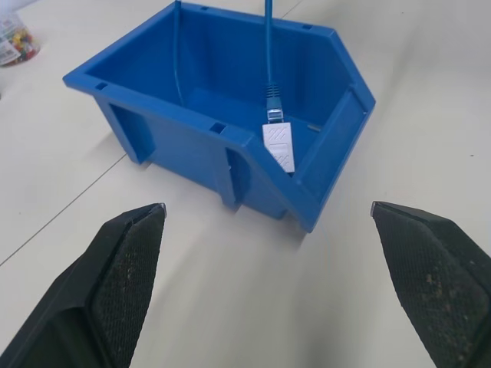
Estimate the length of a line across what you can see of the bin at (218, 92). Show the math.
Real span ≈ 12.7 cm
Edge pixels: (179, 174), (255, 16)
Span in the image = √((255 − 179)² + (174 − 16)²) = 175 px
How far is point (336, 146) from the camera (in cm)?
19.2
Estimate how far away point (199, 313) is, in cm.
17.9
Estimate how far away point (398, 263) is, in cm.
8.6
